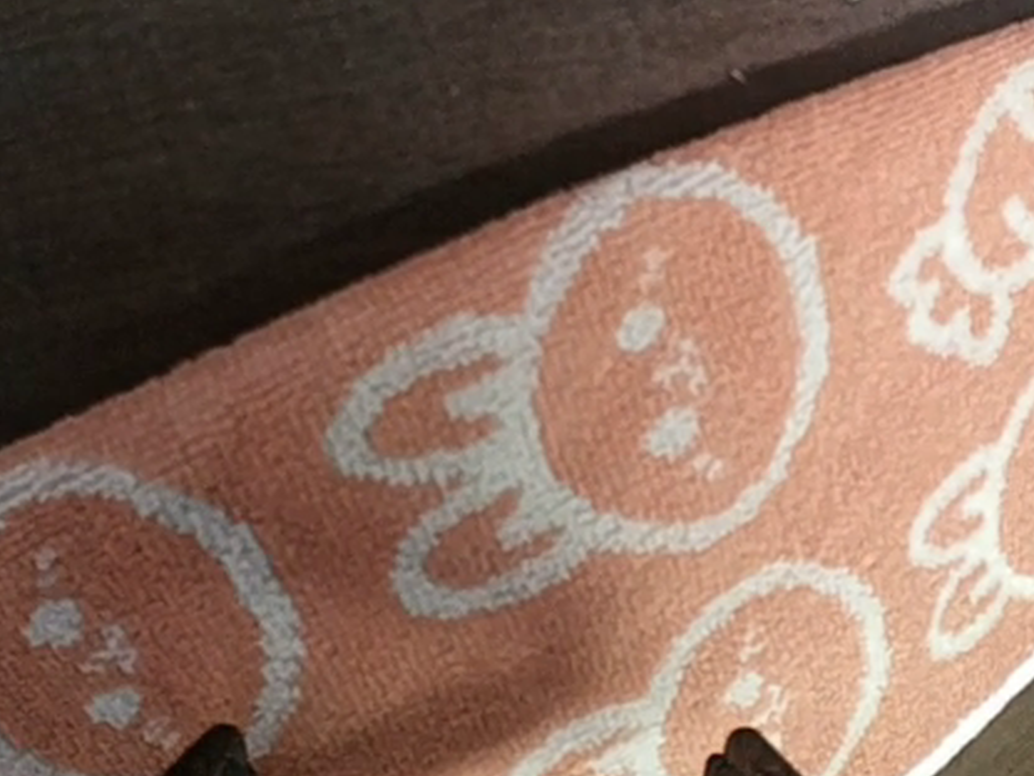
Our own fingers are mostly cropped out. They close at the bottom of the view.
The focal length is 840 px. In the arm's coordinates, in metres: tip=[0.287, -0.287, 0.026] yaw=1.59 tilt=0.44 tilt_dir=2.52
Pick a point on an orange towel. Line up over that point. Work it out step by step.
Orange towel: pixel (796, 426)
Where the gripper would land: (460, 733)
Error right in the picture ≈ 0.049 m
Error up in the picture ≈ 0.039 m
Picture right, in the arm's axes = (cos(yaw), sin(yaw)) = (cos(1.59), sin(1.59)) = (-0.019, 1.000)
Picture up, in the arm's axes = (-sin(yaw), cos(yaw)) = (-1.000, -0.019)
Move = error right · picture right + error up · picture up = 0.049 · (-0.019, 1.000) + 0.039 · (-1.000, -0.019) = (-0.040, 0.048) m
Target = tip + move = (0.287, -0.287) + (-0.040, 0.048) = (0.247, -0.239) m
Length of the move = √((-0.040)² + 0.048²) = 0.062 m
Already lined up (within 0.02 m)? 0.062 ≥ 0.02, so no
